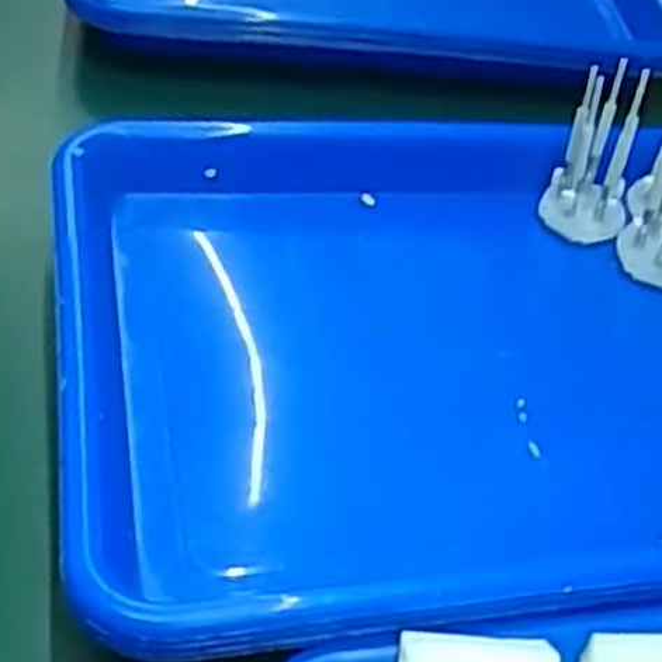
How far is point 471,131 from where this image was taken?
0.498 metres

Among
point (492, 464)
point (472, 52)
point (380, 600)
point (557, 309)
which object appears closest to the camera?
point (380, 600)

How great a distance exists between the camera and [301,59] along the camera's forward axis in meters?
0.592

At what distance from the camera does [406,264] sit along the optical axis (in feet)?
1.601

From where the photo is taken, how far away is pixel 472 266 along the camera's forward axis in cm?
48.1

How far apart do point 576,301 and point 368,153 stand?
115mm

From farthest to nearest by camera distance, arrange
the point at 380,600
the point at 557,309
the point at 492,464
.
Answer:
1. the point at 557,309
2. the point at 492,464
3. the point at 380,600

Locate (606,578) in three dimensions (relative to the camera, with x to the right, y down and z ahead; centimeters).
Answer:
(8.6, 7.7, 32.7)

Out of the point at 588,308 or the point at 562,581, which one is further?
the point at 588,308

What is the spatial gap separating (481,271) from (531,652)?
0.205 metres

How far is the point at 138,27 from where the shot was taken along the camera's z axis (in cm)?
56.6

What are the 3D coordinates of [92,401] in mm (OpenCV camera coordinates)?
(-80, 25, 375)

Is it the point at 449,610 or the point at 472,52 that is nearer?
the point at 449,610

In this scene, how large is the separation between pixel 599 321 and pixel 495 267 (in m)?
0.054

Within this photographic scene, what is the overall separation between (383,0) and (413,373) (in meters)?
0.362

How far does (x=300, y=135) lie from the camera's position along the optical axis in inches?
19.19

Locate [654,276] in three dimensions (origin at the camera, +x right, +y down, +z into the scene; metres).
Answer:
(0.143, -0.024, 0.472)

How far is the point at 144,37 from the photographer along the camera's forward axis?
0.572 meters

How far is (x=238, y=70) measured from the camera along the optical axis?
594 mm

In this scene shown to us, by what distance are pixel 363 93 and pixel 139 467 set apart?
1.002 feet

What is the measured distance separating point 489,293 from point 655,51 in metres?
0.224

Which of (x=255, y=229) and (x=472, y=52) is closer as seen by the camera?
(x=255, y=229)

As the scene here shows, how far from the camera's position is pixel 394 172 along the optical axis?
1.645 feet
